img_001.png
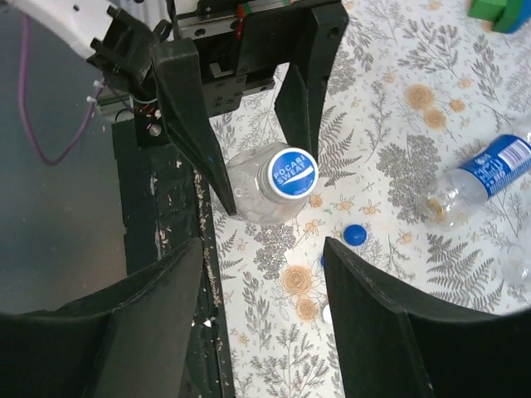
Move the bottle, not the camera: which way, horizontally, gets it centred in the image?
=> Left
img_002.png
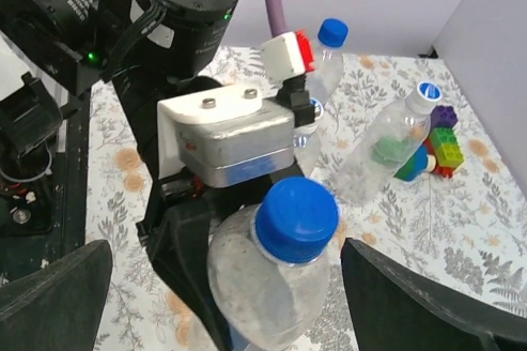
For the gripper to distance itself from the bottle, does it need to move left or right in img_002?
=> Left
